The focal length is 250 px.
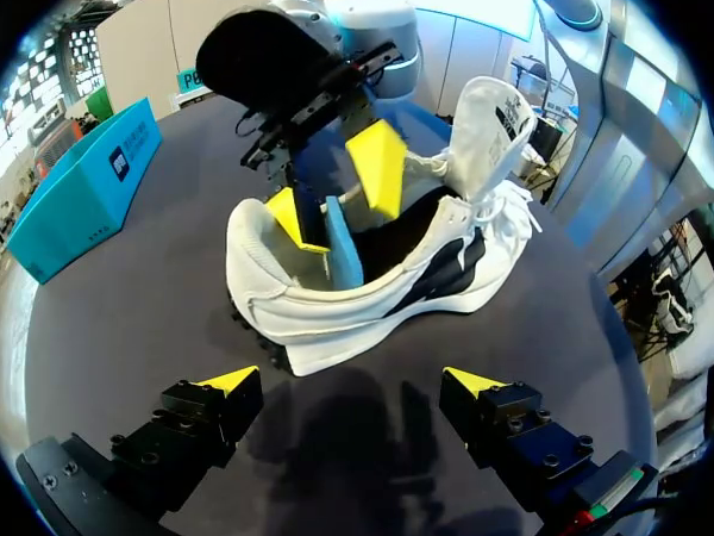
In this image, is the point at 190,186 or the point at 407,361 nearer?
the point at 407,361

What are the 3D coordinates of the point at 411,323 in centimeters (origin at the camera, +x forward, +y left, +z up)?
(20.3, -4.5, -4.6)

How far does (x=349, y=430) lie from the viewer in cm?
15.3

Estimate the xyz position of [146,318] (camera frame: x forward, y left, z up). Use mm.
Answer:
(187, 215, -50)

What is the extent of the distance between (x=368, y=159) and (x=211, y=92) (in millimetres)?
1708

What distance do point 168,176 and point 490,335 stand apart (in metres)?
0.52

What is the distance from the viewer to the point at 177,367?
0.543 ft

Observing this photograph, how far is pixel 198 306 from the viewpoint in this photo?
201mm

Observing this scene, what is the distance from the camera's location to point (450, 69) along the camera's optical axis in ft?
5.58

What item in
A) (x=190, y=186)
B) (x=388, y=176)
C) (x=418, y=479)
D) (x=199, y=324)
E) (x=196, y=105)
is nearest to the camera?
(x=388, y=176)

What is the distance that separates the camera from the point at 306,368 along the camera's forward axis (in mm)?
173

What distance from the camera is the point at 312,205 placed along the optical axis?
5.40 inches

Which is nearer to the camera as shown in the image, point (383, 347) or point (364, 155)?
point (364, 155)

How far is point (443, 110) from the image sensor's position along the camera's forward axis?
2109 millimetres

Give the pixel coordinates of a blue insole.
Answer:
(343, 249)

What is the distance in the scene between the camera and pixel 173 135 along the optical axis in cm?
44.6

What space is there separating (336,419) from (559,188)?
807 millimetres

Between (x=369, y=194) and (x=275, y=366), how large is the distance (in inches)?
5.79
